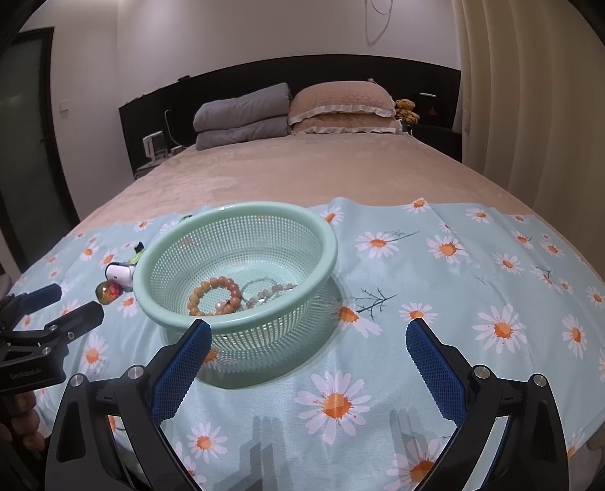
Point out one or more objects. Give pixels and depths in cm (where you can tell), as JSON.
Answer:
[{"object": "orange bead bracelet", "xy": [213, 296]}, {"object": "white case", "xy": [120, 273], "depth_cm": 29.3}, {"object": "pale bead bracelet", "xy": [268, 292]}, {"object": "daisy cloth", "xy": [464, 306], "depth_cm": 21.8}, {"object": "mint green mesh basket", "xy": [326, 236]}, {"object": "amber glass ornament", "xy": [108, 291]}]

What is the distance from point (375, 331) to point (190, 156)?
1.32m

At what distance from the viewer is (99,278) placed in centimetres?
31.7

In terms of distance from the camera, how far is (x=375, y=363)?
0.616 feet

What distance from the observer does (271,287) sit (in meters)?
0.29

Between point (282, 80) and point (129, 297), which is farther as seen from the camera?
point (282, 80)

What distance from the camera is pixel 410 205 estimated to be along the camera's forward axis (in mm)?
422

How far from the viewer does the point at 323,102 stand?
1.26 meters

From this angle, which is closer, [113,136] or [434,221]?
[434,221]

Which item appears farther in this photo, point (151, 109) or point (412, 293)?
point (151, 109)

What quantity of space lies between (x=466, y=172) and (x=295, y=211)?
0.70m

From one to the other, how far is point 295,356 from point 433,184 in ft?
1.74

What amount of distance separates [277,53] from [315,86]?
1.654ft

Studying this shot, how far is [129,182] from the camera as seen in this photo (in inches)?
74.76

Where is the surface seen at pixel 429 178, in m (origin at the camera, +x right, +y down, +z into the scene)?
(0.336, -0.179, 0.564)

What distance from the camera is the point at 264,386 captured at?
0.18 m

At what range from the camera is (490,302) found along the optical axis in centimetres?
20.8

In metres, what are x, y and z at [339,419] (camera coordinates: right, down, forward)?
(0.028, 0.133, 0.150)
